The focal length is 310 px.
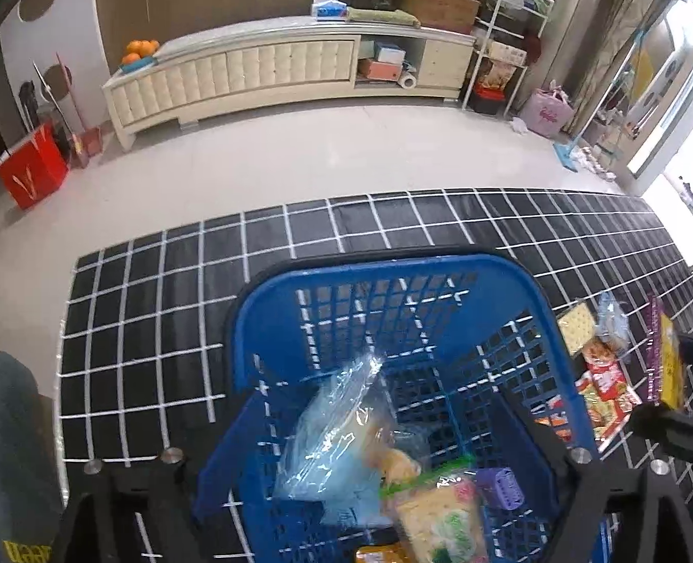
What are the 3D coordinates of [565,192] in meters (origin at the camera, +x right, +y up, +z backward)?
(0.380, 0.167, -0.436)

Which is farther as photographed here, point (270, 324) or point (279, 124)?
point (279, 124)

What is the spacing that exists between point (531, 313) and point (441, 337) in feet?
0.30

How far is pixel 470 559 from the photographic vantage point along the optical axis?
0.15 m

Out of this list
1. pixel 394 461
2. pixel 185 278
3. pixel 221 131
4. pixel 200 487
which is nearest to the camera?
pixel 200 487

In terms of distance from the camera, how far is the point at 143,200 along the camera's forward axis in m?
0.98

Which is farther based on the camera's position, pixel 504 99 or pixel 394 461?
pixel 504 99

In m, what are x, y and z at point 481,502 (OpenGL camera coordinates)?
(0.095, -0.159, -0.169)

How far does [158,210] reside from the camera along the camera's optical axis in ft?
3.14

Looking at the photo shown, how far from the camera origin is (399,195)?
1.246 ft

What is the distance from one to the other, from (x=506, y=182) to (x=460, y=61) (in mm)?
722

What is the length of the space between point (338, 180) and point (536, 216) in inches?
30.41

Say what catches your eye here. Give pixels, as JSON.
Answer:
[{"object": "blue snack bag", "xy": [334, 441]}]

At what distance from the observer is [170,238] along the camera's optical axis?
0.33 metres

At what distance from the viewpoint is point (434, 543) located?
15.5 cm

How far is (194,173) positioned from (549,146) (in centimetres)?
178.6

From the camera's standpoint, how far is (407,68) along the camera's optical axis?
49.78 inches

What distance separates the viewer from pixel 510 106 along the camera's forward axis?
1452mm
